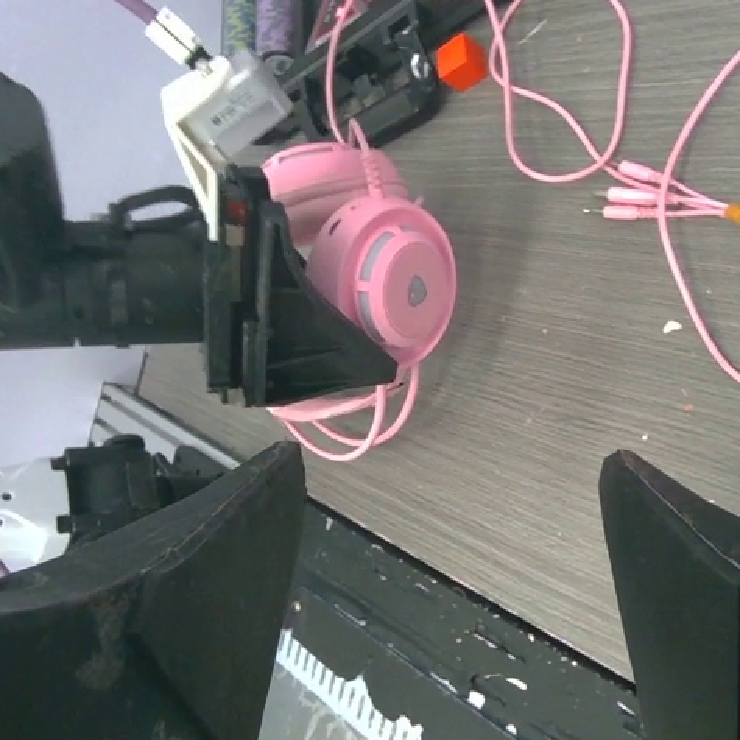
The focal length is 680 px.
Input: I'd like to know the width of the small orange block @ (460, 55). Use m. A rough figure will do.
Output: I'd estimate 0.04m.
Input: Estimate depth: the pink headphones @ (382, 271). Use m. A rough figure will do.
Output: Roughly 0.36m.
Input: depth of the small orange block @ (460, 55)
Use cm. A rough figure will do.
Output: I'd say 47cm.
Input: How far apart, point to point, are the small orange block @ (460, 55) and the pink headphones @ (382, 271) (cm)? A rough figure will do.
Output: Roughly 21cm.
